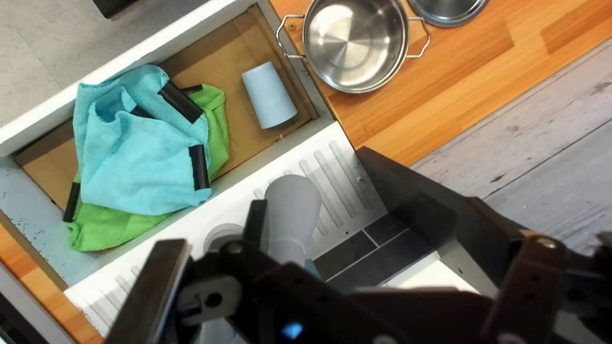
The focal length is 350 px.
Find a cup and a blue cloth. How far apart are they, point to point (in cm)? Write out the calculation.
Cup: pixel (270, 99), depth ≈ 39.1 cm
Blue cloth: pixel (132, 147), depth ≈ 37.4 cm
Gap in the image plane ≈ 15.5 cm
Depth gap = 39.1 − 37.4 = 1.7 cm
Total distance = √(gap in the image plane² + depth gap²) = √(15.5² + 1.7²) = 15.6 cm
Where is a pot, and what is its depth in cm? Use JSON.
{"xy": [355, 32], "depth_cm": 32.8}
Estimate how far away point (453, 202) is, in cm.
20.7
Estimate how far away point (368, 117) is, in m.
0.352
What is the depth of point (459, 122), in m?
0.364
